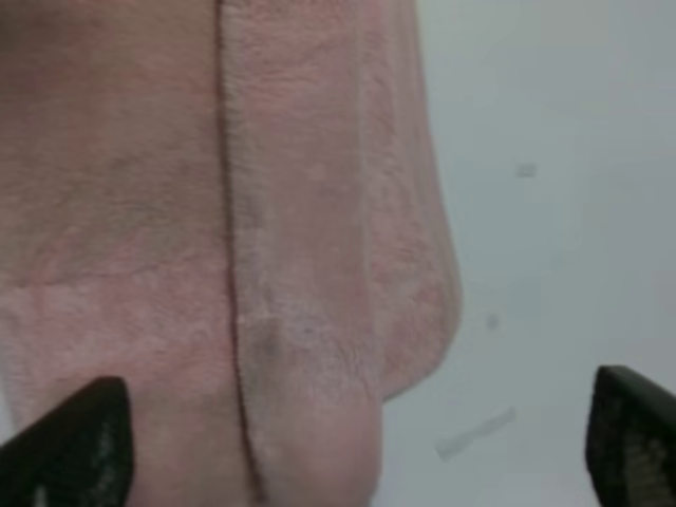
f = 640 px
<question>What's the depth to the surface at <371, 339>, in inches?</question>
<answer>Approximately 9.6 inches.</answer>
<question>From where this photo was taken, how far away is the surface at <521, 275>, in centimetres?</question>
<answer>29.2 centimetres, roughly.</answer>
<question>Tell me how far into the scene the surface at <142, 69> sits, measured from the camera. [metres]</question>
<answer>Roughly 0.202 metres from the viewpoint.</answer>
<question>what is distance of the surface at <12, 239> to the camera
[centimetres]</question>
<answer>The camera is 19.6 centimetres from the surface at <12, 239>.</answer>
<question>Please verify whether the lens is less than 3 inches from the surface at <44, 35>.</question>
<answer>no</answer>
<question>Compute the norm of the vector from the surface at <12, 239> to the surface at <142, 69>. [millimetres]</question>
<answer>Somewhere around 65 millimetres.</answer>
